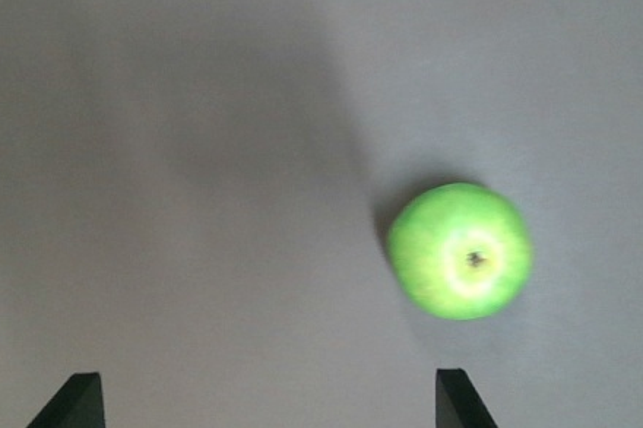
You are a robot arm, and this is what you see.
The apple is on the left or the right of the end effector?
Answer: Pretty sure it's right.
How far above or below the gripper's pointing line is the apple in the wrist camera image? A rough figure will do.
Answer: Should be 0.01 meters up.
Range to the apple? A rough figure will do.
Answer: The depth is 0.29 meters.
